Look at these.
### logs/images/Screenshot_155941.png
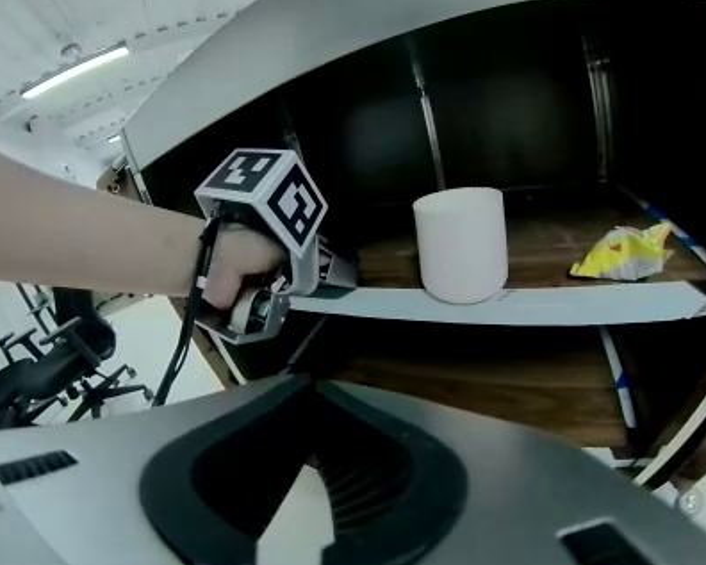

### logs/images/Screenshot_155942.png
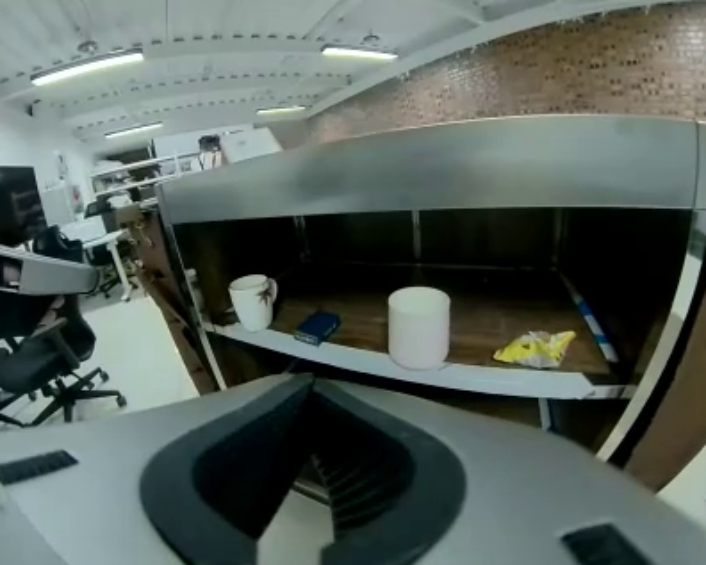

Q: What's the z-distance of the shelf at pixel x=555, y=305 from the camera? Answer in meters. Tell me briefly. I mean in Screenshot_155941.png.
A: Estimated at 0.227 m.
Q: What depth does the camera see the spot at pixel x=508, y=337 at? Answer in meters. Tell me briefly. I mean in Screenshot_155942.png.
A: The spot at pixel x=508, y=337 sits about 0.406 m away.
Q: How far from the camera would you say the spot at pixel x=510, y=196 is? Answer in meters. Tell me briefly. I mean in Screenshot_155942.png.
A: It's 0.218 m away.
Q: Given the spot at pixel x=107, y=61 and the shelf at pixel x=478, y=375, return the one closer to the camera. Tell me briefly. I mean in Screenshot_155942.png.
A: The shelf at pixel x=478, y=375, by the look of it.
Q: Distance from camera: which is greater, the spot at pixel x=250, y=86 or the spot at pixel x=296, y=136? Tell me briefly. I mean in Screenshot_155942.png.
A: Farther: the spot at pixel x=296, y=136
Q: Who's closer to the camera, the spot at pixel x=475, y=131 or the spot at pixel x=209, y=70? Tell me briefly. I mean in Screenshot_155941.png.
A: The nearer one is the spot at pixel x=209, y=70.
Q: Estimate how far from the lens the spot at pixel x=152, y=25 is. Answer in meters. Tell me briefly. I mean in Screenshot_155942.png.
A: Roughly 1.530 m.
